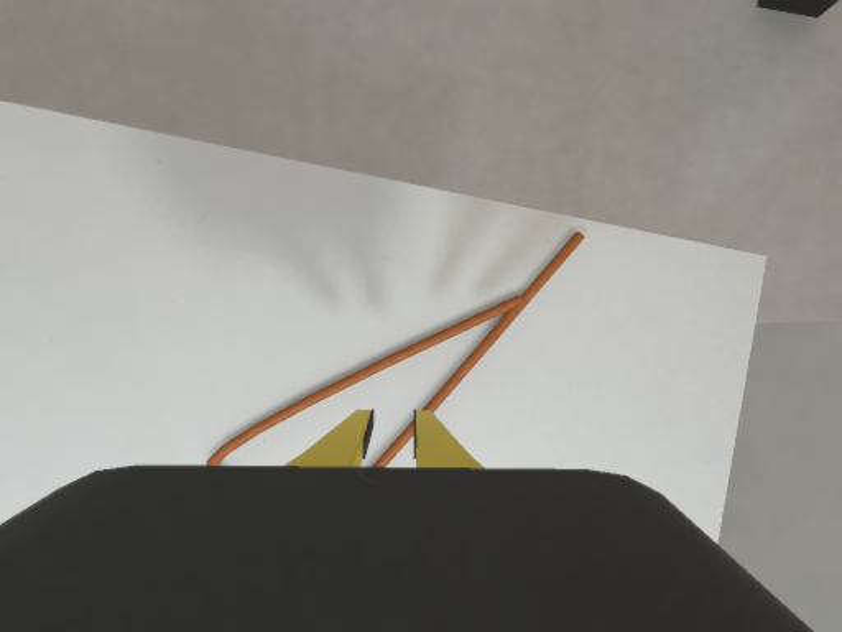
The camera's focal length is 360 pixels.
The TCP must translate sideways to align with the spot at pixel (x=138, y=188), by 159 mm left.
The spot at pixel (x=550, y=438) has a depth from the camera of 205 mm.
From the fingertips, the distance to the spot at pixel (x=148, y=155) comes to 221 mm.
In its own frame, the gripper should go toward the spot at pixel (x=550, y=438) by 87 mm right and 37 mm down.
